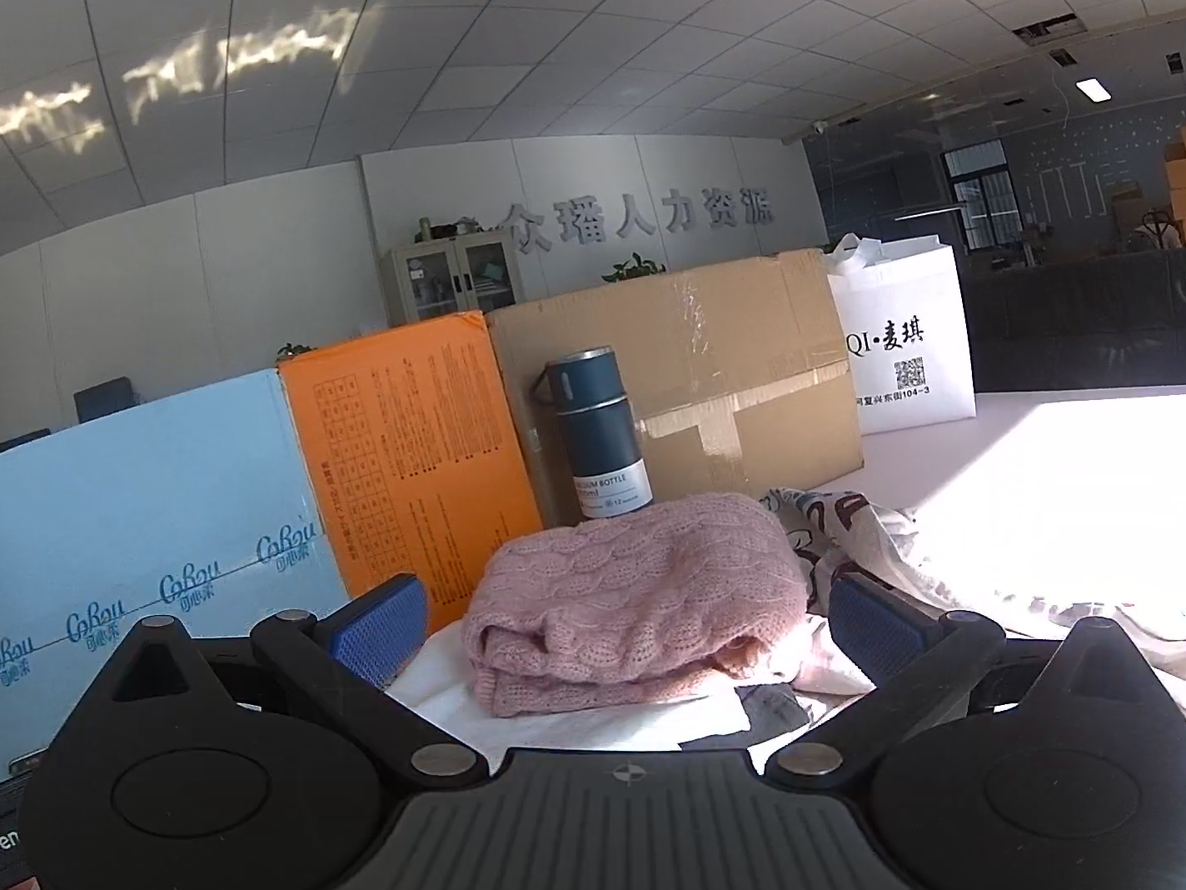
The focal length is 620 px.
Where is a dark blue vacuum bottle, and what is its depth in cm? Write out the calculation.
Position in the image: (600, 434)
Opposite edges: (564, 443), (634, 423)
Size in pixels = sqrt((634 - 564)^2 + (443 - 423)^2) = 73 px
Actual size: about 6.5 cm
Distance = focal length * actual size / size in pixels = 620 * 6.5 / 73 = 55.2 cm
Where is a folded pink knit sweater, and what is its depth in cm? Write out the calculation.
Position in the image: (637, 601)
Opposite edges: (464, 646), (802, 572)
Size in pixels = sqrt((802 - 464)^2 + (646 - 572)^2) = 346 px
Actual size: about 20.7 cm
Distance = focal length * actual size / size in pixels = 620 * 20.7 / 346 = 37.1 cm
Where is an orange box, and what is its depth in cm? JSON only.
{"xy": [421, 459], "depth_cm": 55.1}
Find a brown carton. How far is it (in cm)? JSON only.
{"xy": [687, 376], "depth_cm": 66.3}
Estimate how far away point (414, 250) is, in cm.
379.8
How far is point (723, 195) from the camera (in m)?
5.594
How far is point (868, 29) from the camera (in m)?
3.392
